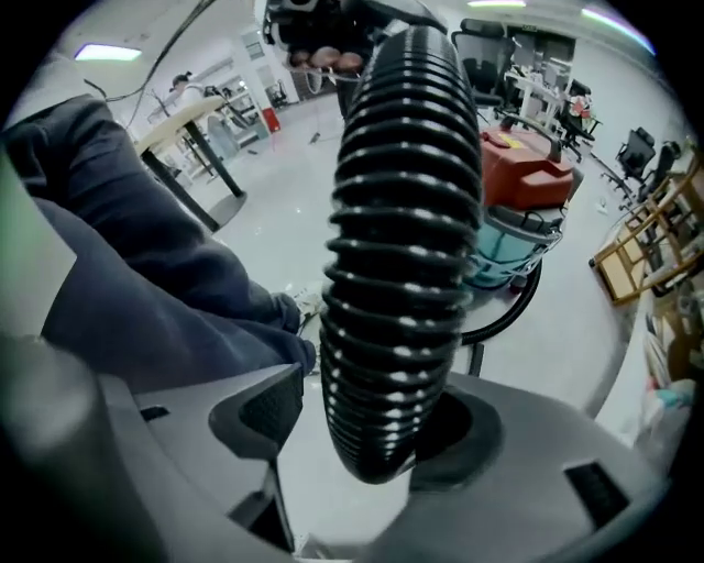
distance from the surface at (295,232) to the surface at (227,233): 559 mm
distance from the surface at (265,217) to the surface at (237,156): 2606 mm
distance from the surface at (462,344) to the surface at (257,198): 1420 mm
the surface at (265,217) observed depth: 884 mm
